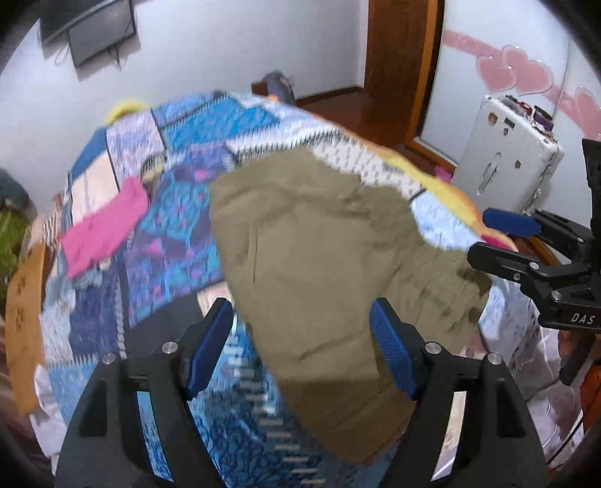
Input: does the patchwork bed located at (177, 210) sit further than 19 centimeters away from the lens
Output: Yes.
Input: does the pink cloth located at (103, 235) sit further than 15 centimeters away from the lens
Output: Yes.
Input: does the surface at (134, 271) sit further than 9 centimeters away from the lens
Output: Yes.
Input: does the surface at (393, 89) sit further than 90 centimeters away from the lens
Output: Yes.
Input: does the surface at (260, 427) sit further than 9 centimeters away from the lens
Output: Yes.
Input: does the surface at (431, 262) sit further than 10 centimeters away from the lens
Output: Yes.
